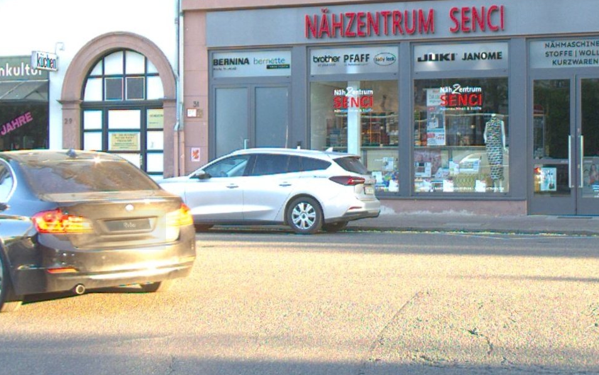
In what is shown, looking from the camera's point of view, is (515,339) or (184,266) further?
(184,266)

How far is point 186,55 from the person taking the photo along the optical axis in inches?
924

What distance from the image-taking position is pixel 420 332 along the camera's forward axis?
7.85 metres

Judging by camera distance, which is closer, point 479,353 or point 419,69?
point 479,353

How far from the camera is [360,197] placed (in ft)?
58.4

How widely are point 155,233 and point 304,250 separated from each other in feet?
17.3

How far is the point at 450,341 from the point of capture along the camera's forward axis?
24.6ft

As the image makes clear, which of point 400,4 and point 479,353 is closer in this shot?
point 479,353

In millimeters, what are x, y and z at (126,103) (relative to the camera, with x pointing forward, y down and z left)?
(24299, -1897, 4103)

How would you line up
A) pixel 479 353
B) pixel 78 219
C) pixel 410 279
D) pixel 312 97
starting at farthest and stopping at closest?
pixel 312 97
pixel 410 279
pixel 78 219
pixel 479 353

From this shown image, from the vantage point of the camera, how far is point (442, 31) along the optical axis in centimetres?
2124

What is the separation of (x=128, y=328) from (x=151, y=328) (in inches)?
7.7

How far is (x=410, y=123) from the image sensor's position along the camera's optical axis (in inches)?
854

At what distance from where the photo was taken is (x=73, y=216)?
28.9 feet

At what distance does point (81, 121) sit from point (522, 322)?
18200mm

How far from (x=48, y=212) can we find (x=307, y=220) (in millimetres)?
9146

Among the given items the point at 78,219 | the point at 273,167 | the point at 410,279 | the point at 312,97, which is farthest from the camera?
the point at 312,97

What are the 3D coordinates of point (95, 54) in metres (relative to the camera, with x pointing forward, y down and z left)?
(24.39, -3.03, 4.84)

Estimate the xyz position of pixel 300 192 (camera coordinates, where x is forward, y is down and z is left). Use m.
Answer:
(17.85, 0.08, -0.03)

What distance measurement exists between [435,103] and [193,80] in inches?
220

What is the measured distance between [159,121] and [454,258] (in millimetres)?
12727

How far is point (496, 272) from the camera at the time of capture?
11.2m

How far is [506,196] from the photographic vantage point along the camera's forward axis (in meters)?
21.0
